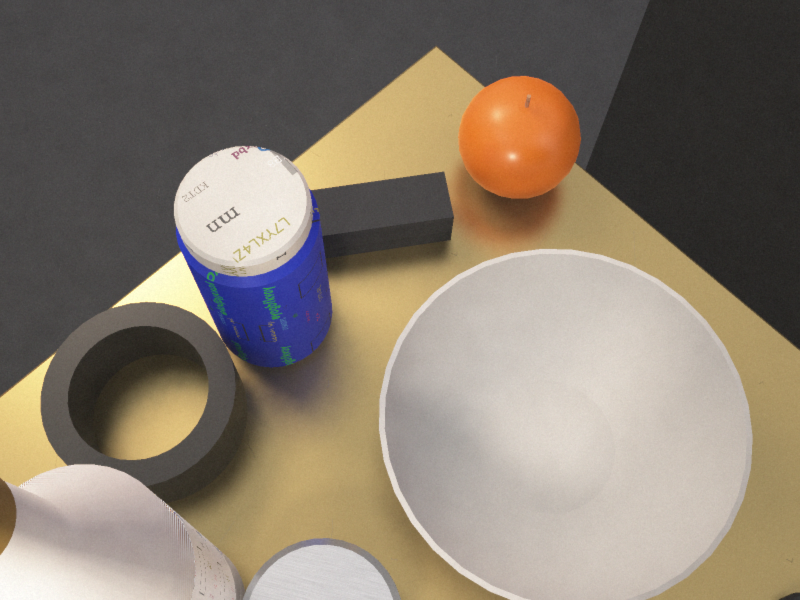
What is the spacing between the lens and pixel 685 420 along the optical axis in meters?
0.53

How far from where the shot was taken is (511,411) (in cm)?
55.7

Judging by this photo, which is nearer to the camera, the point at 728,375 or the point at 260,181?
the point at 260,181

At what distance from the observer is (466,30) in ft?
5.49

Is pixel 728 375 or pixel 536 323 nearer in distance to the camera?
pixel 728 375

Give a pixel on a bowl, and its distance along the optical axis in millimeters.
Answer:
(565, 428), 554 millimeters

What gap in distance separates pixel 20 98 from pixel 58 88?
2.56 inches

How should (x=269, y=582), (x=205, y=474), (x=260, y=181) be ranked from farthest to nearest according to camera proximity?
(x=205, y=474) > (x=269, y=582) > (x=260, y=181)

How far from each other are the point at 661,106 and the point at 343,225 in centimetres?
64.0

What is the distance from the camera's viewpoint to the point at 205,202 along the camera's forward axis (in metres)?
0.45

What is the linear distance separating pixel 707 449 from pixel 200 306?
1.015ft

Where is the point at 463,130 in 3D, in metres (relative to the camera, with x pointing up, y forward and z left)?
(0.104, 0.581, -0.039)

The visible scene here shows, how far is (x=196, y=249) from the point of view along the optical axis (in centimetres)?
44.0

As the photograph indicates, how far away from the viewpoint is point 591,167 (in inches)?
50.70

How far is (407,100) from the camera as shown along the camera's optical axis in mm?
645

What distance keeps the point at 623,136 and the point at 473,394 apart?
717mm

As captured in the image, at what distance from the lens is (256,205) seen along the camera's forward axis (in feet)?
1.47

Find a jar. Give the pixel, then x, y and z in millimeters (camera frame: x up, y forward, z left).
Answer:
[256,253], at (22, 439, 67)

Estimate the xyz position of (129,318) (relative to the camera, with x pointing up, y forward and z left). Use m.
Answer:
(-0.010, 0.530, 0.152)
